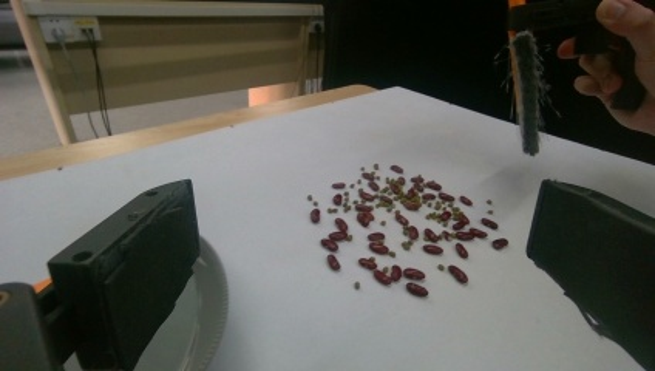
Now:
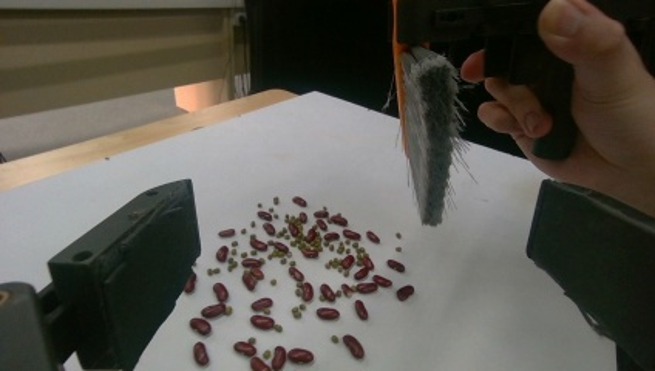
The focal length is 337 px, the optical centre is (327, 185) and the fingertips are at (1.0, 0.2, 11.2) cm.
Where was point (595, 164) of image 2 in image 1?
out of view
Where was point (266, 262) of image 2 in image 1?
[374, 209]
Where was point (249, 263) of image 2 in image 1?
[361, 207]
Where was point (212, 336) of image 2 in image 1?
[339, 252]
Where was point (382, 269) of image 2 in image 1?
[476, 225]
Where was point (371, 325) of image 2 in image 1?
[471, 262]
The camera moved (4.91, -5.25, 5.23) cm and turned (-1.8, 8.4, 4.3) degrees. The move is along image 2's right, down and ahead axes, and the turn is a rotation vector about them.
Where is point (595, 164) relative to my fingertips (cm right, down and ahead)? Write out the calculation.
In image 1: out of view, so can't triangulate
Estimated depth ≈ 20.5 cm
Right of the camera ≈ 16.5 cm
Down from the camera ≈ -1.3 cm
Offset = (right, down, depth) − fingertips = (16.5, -1.3, 20.5) − (1.0, 0.2, 11.2) = (15.5, -1.5, 9.3) cm
Is that point where the fingertips would close? no
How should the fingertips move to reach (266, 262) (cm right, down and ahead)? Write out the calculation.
In image 1: (374, 209)
Lens distortion: small
With the camera's turn undone = (374, 209) rotated by (1.8, -8.4, -4.3) degrees = (326, 196)
Disparity in y = 196 − 262 = -66 px
Pixels from centre = 196 − 185 = 11 px
Depth = (focal length × move down − pixels from centre × move ahead) ÷ disparity = (337 × (-5.25) − 11 × 5.23) ÷ (-66) = (-1769.25 − 57.53) ÷ (-66) = -1826.78 ÷ (-66) = 27.7 cm
Right of the camera = (x − centre x) × depth ÷ focal length = (266 − 327) × 27.7 ÷ 337 = -5.0 cm
Down from the camera = (y − centre y) × depth ÷ focal length = (262 − 185) × 27.7 ÷ 337 = 6.3 cm
Offset = (right, down, depth) − fingertips = (-5.0, 6.3, 27.7) − (1.0, 0.2, 11.2) = (-6.0, 6.1, 16.5) cm
Is that point where the fingertips would close? no
